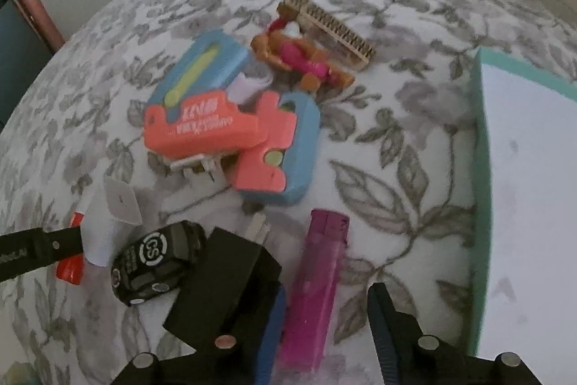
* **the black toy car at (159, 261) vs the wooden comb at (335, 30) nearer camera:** the black toy car
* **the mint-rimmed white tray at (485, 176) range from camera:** 13 centimetres
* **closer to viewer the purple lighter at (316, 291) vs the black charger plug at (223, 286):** the black charger plug
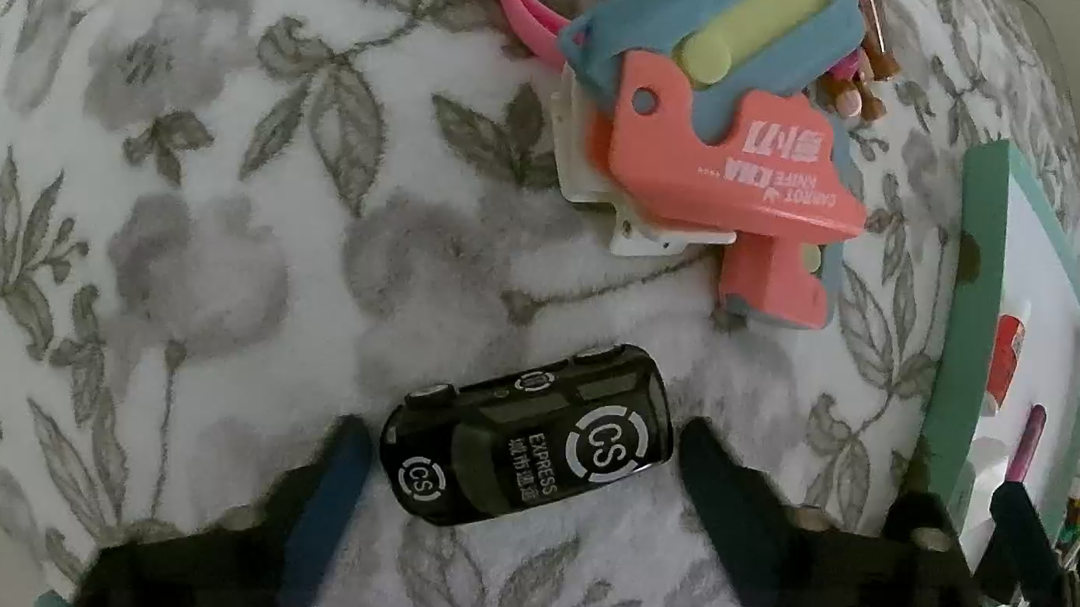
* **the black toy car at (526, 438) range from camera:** 10 centimetres
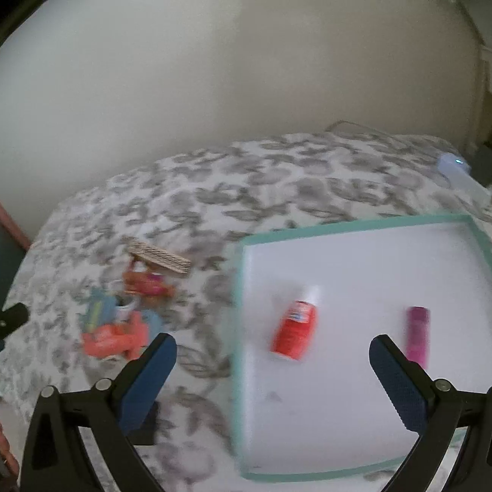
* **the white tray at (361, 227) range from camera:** 24 centimetres
